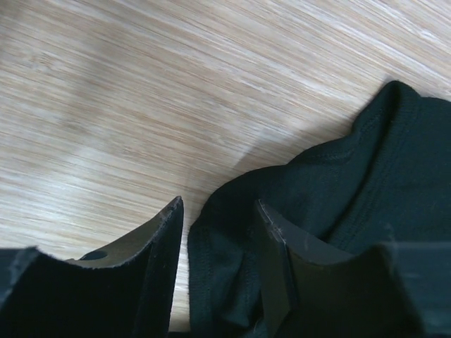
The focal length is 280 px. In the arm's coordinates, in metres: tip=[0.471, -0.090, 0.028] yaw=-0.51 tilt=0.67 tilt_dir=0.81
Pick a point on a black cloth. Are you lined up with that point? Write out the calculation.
Black cloth: pixel (368, 186)
Going straight down, the gripper lands at: (217, 200)
Offset right in the picture ≈ 0.096 m
Offset up in the picture ≈ 0.002 m
Picture right, in the arm's axes = (cos(yaw), sin(yaw)) = (cos(-0.51), sin(-0.51)) = (0.873, -0.488)
Picture up, in the arm's axes = (-sin(yaw), cos(yaw)) = (0.488, 0.873)
Move = offset right × picture right + offset up × picture up = 0.096 × (0.873, -0.488) + 0.002 × (0.488, 0.873) = (0.085, -0.045) m
Target = tip + move = (0.471, -0.090) + (0.085, -0.045) = (0.556, -0.135) m
Distance to move = √(0.085² + (-0.045)²) = 0.096 m
Lined up (within 0.02 m)? 0.096 ≥ 0.02, so no
